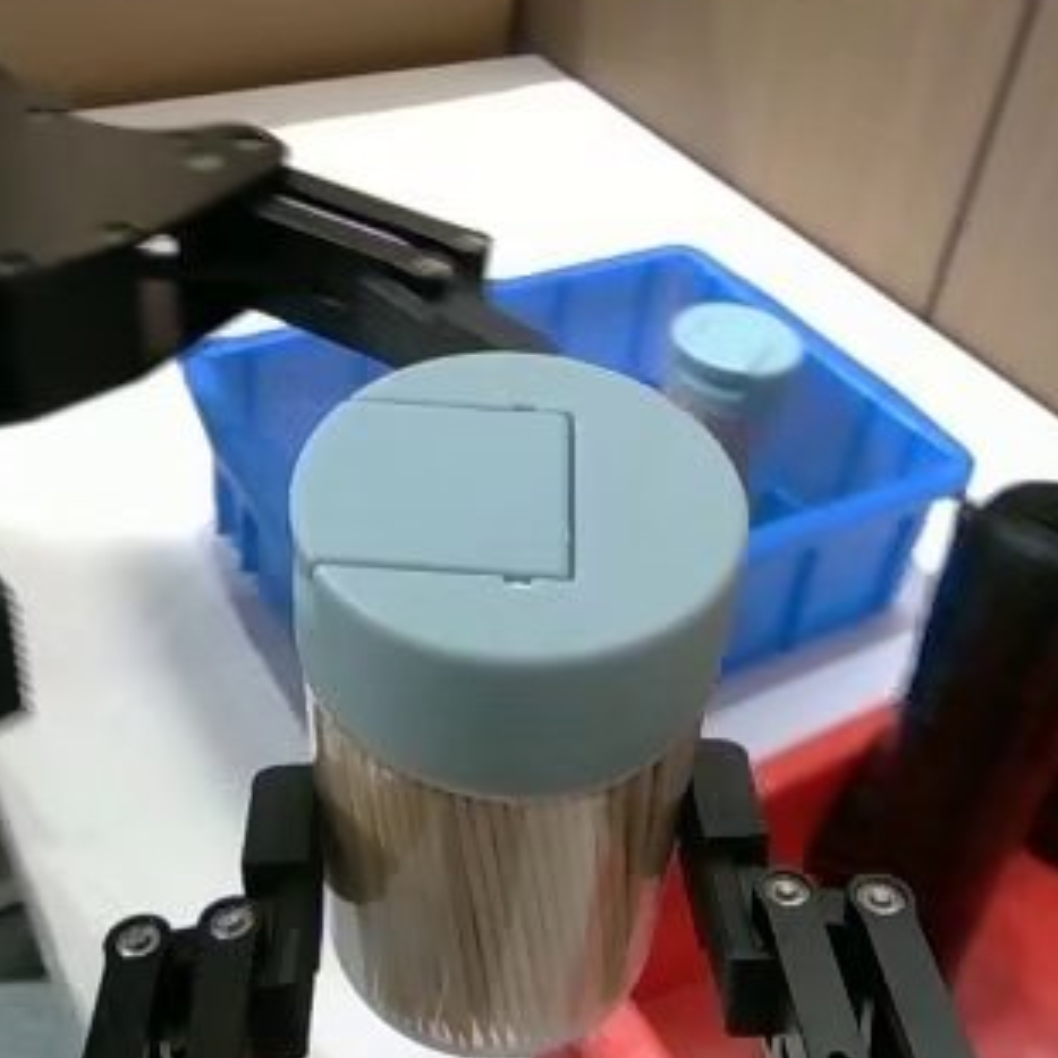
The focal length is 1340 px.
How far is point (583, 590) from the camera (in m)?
0.123
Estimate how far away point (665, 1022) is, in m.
0.364
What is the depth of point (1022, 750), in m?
0.311
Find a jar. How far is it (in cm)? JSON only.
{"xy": [511, 726], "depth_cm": 12.1}
